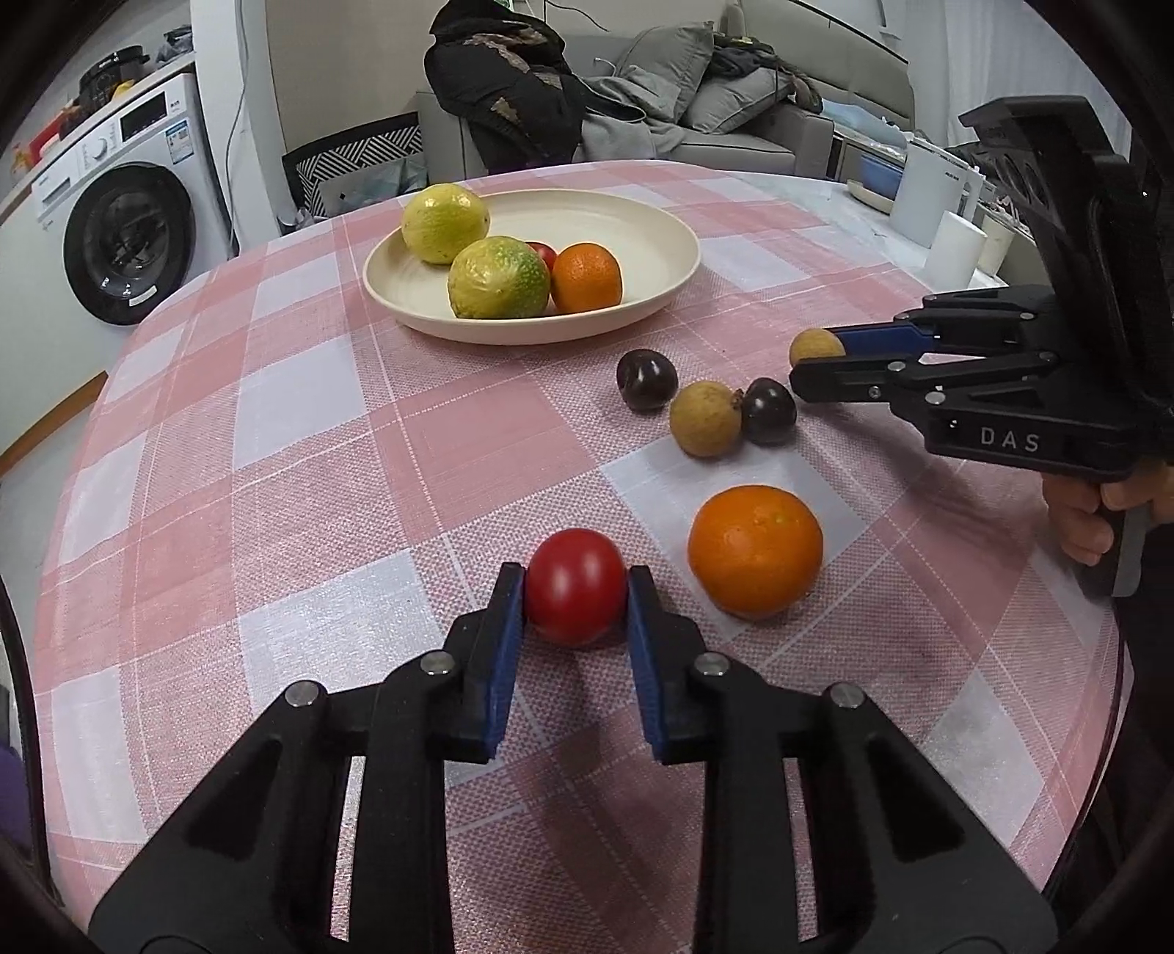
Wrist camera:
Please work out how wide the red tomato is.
2.6 centimetres
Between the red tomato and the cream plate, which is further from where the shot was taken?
The cream plate
